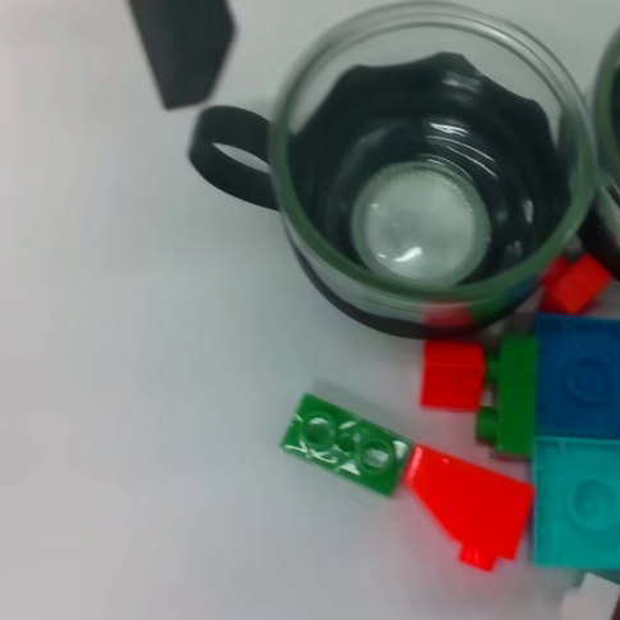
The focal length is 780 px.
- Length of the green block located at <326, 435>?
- 3.2 centimeters
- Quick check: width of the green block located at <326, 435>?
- 1.5 centimeters
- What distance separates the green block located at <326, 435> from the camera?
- 20.4 centimeters
